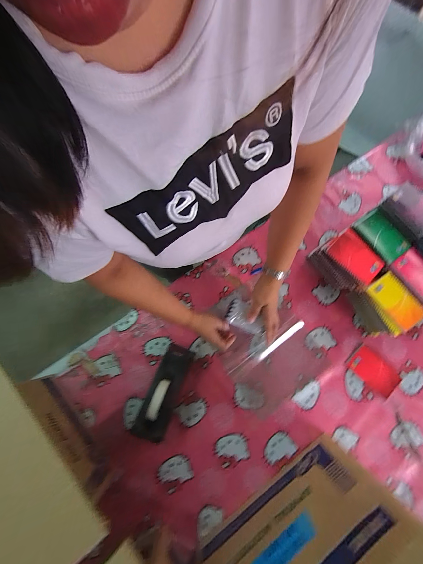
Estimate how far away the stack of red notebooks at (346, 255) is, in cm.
60.1
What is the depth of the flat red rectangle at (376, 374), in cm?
58.0
